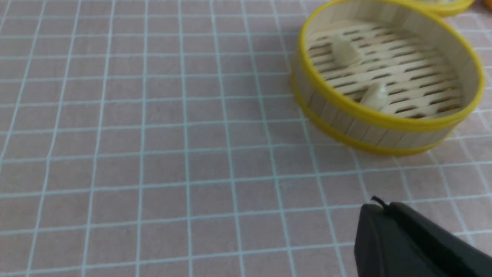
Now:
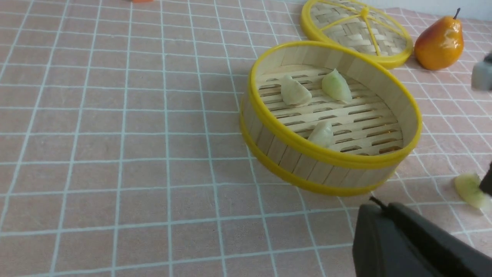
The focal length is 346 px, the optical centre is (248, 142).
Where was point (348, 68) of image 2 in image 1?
[404, 20]
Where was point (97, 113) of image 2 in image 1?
[159, 79]
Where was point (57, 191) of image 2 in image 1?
[134, 152]
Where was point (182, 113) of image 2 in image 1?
[236, 76]
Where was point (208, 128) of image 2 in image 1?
[261, 91]
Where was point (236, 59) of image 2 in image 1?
[285, 15]
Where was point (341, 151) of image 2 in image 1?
[396, 111]
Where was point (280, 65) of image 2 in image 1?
[331, 21]
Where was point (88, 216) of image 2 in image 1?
[163, 175]
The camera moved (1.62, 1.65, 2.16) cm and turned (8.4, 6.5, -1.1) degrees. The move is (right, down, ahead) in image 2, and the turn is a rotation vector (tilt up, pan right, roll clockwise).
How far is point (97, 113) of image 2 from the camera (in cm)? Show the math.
Same point in image 1: (159, 79)
Lens distortion: small
With the camera's turn undone = (159, 79) rotated by (-8.4, -6.5, 1.1) degrees = (118, 127)
Disparity in x = 118 − 97 = 21 px
Pixels from centre = 118 − 248 = -130 px
Depth = (focal length × move right − pixels from centre × move ahead) ÷ disparity = (346 × 1.62 − (-130) × 2.16) ÷ 21 = (560.52 − (-280.8)) ÷ 21 = 841.32 ÷ 21 = 40.1 cm
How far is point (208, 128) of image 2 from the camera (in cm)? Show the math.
Same point in image 1: (261, 91)
Lens distortion: small
With the camera's turn undone = (261, 91) rotated by (-8.4, -6.5, 1.1) degrees = (222, 142)
Disparity in x = 222 − 208 = 14 px
Pixels from centre = 222 − 248 = -26 px
Depth = (focal length × move right − pixels from centre × move ahead) ÷ disparity = (346 × 1.62 − (-26) × 2.16) ÷ 14 = (560.52 − (-56.16)) ÷ 14 = 616.68 ÷ 14 = 44.0 cm
